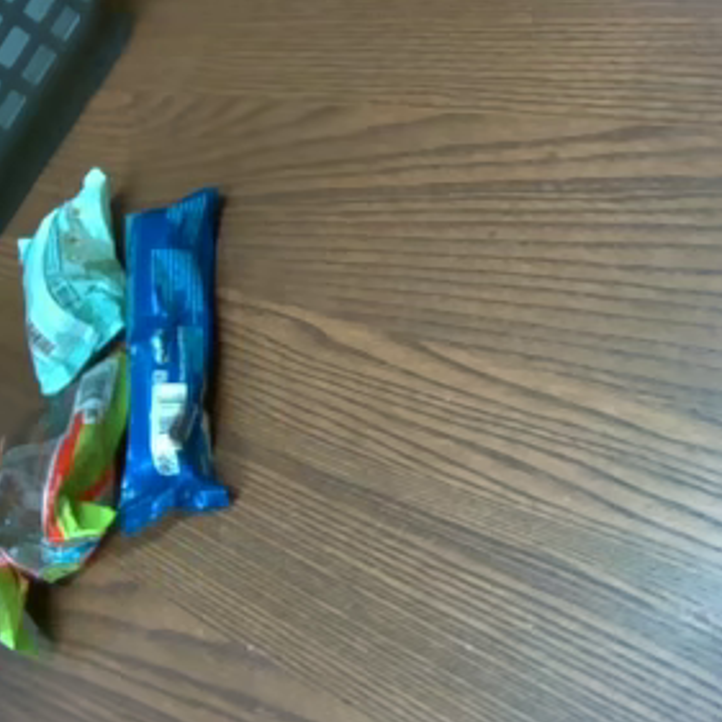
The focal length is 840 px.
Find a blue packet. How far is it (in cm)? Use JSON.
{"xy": [170, 481], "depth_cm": 40.9}
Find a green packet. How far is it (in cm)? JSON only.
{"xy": [26, 515], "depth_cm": 42.0}
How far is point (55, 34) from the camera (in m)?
0.579
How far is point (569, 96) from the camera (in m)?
0.398
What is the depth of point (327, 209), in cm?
45.5
